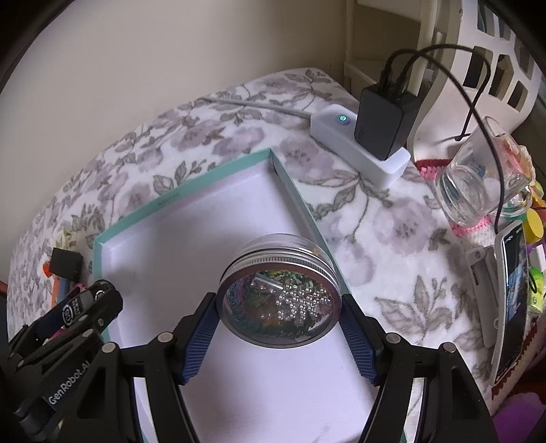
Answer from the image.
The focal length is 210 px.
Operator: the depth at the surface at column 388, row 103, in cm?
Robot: 11.5
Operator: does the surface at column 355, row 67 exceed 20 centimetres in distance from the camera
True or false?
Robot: True.
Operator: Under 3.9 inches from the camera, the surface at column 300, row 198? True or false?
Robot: False.
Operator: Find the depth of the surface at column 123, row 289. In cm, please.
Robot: 18.0
